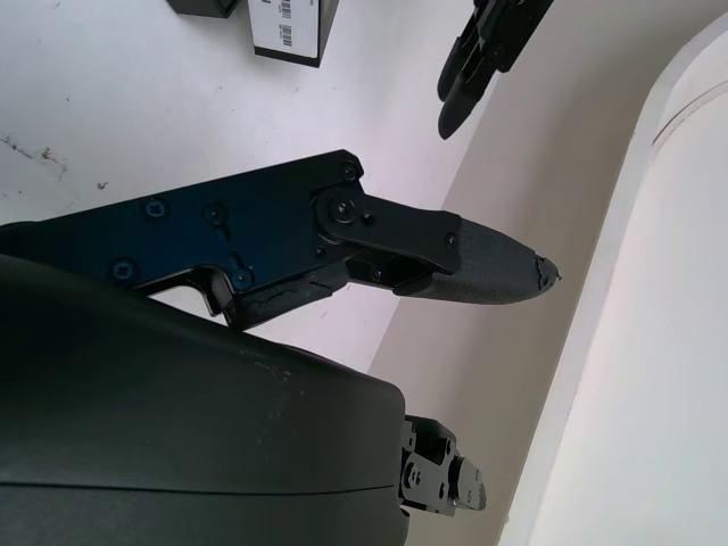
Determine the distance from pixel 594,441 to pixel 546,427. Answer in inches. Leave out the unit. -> 2.7
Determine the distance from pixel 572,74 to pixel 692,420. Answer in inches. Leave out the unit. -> 22.2
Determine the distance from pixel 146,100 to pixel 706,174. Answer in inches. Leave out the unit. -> 27.9
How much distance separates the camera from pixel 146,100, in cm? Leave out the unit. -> 25.7
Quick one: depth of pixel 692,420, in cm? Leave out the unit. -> 54.1
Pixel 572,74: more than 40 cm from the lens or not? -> Yes
